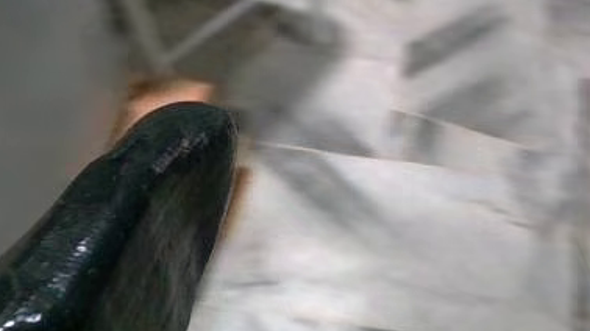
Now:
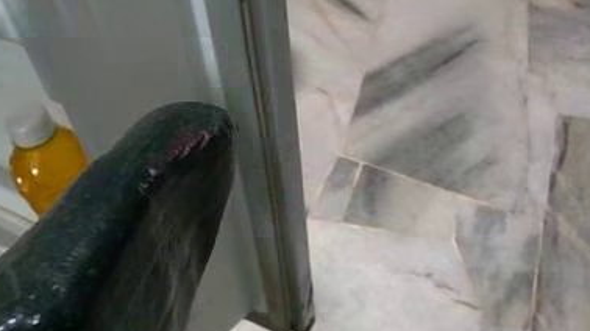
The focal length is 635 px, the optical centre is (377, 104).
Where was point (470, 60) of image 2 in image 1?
[498, 33]
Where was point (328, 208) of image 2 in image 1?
[388, 150]
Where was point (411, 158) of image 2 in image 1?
[456, 111]
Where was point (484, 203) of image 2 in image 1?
[524, 147]
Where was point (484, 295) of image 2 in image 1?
[533, 217]
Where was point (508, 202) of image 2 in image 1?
[544, 145]
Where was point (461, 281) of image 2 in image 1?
[513, 207]
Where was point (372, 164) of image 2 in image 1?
[423, 116]
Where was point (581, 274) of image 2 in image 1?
out of view
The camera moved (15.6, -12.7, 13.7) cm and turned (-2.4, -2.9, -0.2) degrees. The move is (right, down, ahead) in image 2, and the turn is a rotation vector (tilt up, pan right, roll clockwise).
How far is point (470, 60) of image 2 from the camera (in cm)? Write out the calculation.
Same point in image 1: (498, 33)
Lens distortion: small
Corrected for the turn = (498, 33) rotated by (2.4, 2.9, 0.2) degrees = (533, 5)
Parallax in x = 533 - 470 = 63 px
Pixels from centre = 533 - 377 = 156 px
Depth = (focal length * move right - pixels from centre * move ahead) / parallax = (635 * 15.6 - 156 * 13.7) / 63 = (9906 - 2137.2) / 63 = 7768.8 / 63 = 123.3 cm
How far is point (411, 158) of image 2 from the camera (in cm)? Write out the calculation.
Same point in image 1: (456, 111)
Lens distortion: small
Corrected for the turn = (456, 111) rotated by (2.4, 2.9, 0.2) degrees = (489, 85)
Parallax in x = 489 - 411 = 78 px
Pixels from centre = 489 - 377 = 112 px
Depth = (focal length * move right - pixels from centre * move ahead) / parallax = (635 * 15.6 - 112 * 13.7) / 78 = (9906 - 1534.4) / 78 = 8371.6 / 78 = 107.3 cm
